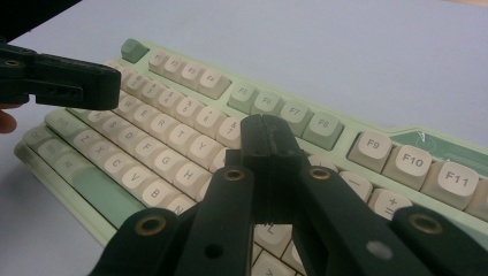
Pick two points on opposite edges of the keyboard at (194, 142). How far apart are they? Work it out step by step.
Physical span: about 29.2 cm
Opposite edges: (22, 141), (474, 145)
Span in pixels = sqrt((474 - 22)^2 + (145 - 141)^2) = 452 px
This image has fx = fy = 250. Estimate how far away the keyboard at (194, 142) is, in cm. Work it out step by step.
Depth = focal length * physical span / span in pixels = 250 * 29.2 / 452 = 16.2 cm
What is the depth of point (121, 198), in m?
0.146
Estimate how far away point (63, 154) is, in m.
0.170
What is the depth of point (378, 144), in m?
0.130
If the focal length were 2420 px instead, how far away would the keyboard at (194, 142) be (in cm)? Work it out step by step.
Depth = focal length * physical span / span in pixels = 2420 * 29.2 / 452 = 156.3 cm
